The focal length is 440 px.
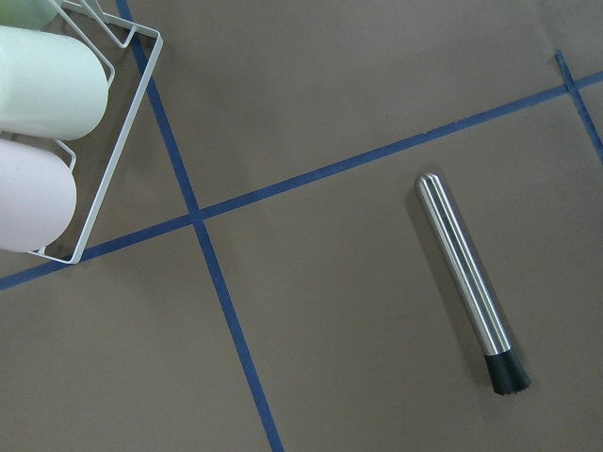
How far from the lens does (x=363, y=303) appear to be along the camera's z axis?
0.405 m

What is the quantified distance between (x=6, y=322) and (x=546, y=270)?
0.497 m

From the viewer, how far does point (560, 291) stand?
422 millimetres

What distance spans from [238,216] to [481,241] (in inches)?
9.19

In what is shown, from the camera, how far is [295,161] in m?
0.417

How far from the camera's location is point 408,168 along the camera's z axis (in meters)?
0.425

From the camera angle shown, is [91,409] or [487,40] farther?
[487,40]

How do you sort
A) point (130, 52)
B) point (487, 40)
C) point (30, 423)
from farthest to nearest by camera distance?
point (487, 40), point (130, 52), point (30, 423)

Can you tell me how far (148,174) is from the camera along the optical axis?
1.326ft

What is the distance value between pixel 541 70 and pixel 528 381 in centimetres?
31.0

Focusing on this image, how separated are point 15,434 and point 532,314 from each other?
1.552ft

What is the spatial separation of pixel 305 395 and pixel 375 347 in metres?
0.076

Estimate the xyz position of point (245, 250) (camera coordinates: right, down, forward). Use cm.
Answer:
(-5.2, 2.0, 40.3)

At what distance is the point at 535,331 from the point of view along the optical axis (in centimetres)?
41.5

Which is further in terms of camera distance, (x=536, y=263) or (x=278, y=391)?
(x=536, y=263)

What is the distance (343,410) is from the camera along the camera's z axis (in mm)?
391

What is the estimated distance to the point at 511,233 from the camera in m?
0.425

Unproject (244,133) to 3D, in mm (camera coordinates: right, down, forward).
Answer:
(-55, -91, 417)

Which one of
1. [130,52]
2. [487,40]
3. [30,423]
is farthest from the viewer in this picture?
[487,40]

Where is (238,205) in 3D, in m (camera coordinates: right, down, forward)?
(-0.059, -0.021, 0.408)

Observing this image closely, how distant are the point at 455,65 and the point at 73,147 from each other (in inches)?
14.85

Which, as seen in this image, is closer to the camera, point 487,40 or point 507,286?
point 507,286

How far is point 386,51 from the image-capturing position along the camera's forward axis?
17.29 inches
